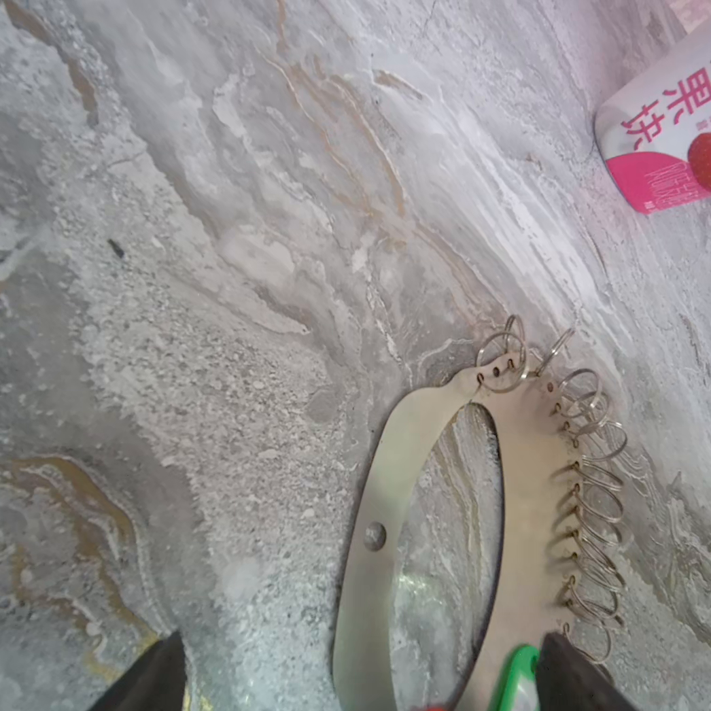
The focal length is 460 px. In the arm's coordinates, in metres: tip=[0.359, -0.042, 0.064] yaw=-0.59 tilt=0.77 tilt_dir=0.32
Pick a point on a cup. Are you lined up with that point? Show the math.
Cup: pixel (703, 132)
Where the gripper would land if lowered straight down: (268, 596)
Offset right in the picture ≈ 0.185 m
Offset up in the picture ≈ 0.176 m
Picture right, in the arm's axes = (cos(yaw), sin(yaw)) = (cos(-0.59), sin(-0.59)) = (0.831, -0.556)
Picture up, in the arm's axes = (-sin(yaw), cos(yaw)) = (0.556, 0.831)
Move = offset right * picture right + offset up * picture up = 0.185 * (0.831, -0.556) + 0.176 * (0.556, 0.831) = (0.252, 0.043) m
Goal = tip + move = (0.359, -0.042) + (0.252, 0.043) = (0.611, 0.001) m
Distance to move = sqrt(0.252^2 + 0.043^2) = 0.256 m
Lined up (within 0.02 m)? 0.256 >= 0.02, so no
